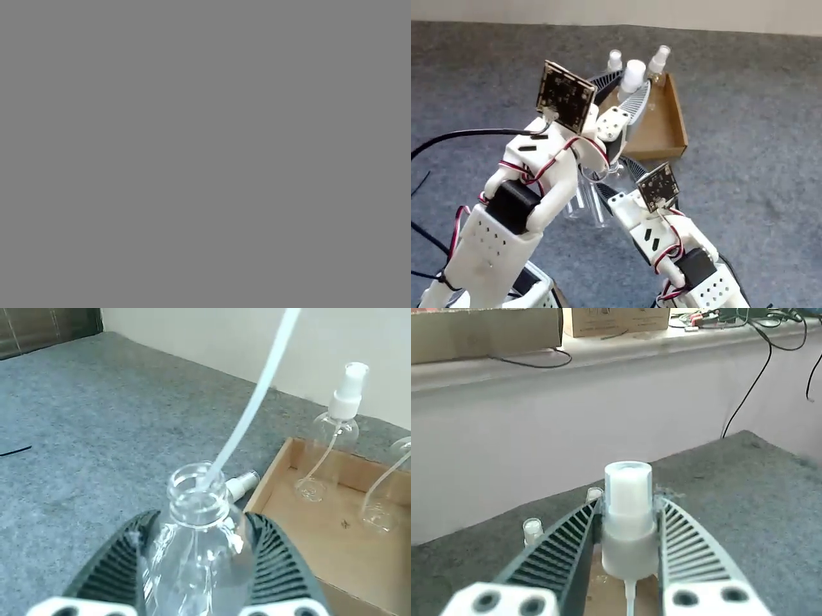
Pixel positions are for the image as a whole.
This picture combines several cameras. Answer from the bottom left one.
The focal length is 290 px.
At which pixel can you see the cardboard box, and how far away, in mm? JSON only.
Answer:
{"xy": [308, 525], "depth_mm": 281}

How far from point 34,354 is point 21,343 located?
7.3 centimetres

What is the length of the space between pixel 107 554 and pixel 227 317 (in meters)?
0.492

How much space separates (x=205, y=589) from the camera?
0.346 feet

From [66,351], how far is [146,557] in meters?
0.632

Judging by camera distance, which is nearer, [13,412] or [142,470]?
[142,470]

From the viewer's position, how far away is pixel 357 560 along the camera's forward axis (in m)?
0.254

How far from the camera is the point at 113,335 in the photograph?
684 mm

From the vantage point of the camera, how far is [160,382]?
507 millimetres

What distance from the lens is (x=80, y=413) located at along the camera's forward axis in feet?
1.381

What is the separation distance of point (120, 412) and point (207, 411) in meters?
0.128

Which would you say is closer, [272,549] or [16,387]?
[272,549]

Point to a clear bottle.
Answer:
(193,500)

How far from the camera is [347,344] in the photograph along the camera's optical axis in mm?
403

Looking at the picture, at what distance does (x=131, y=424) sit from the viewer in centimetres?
40.6

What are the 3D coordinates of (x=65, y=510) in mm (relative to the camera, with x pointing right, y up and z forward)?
(-146, -47, 287)

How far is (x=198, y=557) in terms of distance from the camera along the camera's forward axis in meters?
0.103

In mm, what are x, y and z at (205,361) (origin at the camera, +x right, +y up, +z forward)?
(-15, 197, 565)

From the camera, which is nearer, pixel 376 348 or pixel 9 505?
pixel 9 505
